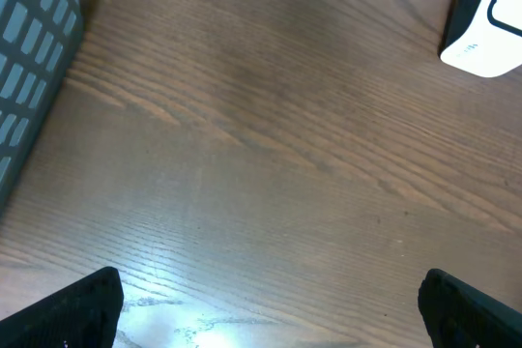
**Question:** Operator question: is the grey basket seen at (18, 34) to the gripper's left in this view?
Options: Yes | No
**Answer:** Yes

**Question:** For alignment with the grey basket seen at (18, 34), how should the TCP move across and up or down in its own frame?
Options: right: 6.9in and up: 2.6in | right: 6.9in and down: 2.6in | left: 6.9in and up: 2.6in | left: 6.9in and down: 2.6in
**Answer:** left: 6.9in and up: 2.6in

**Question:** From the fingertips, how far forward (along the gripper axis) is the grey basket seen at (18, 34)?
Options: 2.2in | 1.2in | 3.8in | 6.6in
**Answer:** 6.6in

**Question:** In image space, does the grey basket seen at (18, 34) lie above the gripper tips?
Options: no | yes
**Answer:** yes

